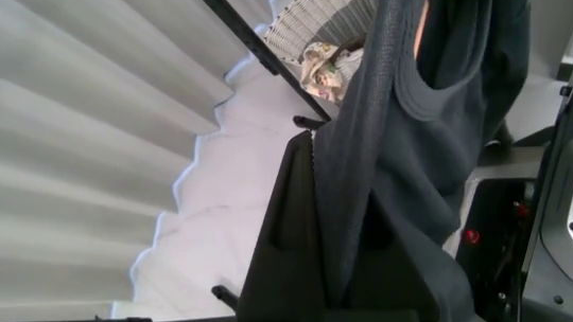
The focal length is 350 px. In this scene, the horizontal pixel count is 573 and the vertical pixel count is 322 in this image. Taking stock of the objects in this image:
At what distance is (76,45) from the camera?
104.0cm

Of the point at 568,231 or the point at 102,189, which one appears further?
the point at 102,189

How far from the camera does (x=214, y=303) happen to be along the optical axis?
1278 millimetres

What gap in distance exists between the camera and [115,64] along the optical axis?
1137 millimetres

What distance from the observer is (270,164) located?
136.5 cm

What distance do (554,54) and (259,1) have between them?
1.17 m

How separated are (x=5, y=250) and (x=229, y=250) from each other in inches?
28.13

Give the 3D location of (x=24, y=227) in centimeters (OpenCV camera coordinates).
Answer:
(-84.0, 21.3, 110.5)

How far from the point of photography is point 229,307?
1.25 metres

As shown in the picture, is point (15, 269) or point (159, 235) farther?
point (159, 235)

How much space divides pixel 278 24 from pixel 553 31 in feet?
2.72

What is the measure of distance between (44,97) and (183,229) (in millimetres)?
715

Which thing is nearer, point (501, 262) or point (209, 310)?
point (501, 262)

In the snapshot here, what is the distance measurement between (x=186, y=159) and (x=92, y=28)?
25.29 inches

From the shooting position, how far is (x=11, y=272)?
3.636ft

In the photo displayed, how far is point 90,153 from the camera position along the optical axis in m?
1.22

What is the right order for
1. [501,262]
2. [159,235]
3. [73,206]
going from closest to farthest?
[501,262], [73,206], [159,235]

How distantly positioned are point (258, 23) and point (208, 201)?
0.87 meters

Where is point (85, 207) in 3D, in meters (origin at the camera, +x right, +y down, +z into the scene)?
(-0.728, 0.168, 1.250)

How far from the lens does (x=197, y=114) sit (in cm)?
144.8

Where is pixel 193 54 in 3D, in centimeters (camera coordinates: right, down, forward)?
(-37.2, -42.9, 137.8)

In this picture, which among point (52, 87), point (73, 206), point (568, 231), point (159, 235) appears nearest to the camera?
point (568, 231)

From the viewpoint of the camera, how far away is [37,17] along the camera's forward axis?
950mm
